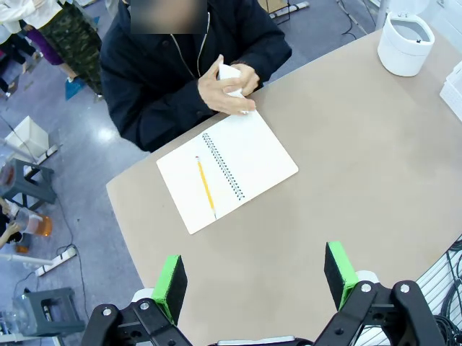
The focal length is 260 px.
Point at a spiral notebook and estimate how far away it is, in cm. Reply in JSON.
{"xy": [242, 158], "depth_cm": 59.7}
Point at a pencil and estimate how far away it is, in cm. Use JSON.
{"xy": [203, 176], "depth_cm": 60.3}
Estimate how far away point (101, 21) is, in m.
2.410
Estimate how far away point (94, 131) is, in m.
1.863
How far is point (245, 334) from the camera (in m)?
0.478
